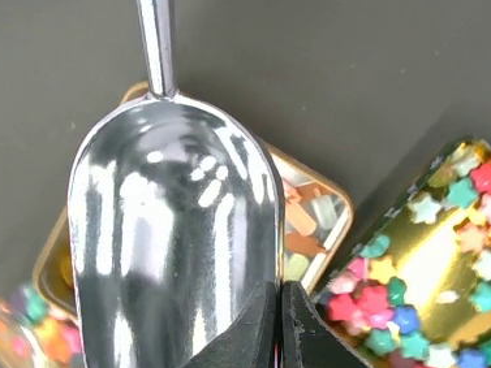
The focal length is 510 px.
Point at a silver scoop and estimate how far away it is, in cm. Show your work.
Position in the image: (177, 190)
Edges: (79, 149), (251, 134)
Span in the image = √((251 - 79)² + (149 - 134)²) = 173 px
Actual span ≈ 4.6 cm
Distance = focal length × actual span / span in the image = 510 × 4.6 / 173 = 13.6 cm
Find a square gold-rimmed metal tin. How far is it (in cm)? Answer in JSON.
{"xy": [318, 208], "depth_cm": 39.9}
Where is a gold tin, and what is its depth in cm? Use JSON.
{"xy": [474, 293], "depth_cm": 39.4}
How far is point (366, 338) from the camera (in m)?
0.401
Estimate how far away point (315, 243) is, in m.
0.403
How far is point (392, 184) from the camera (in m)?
0.401
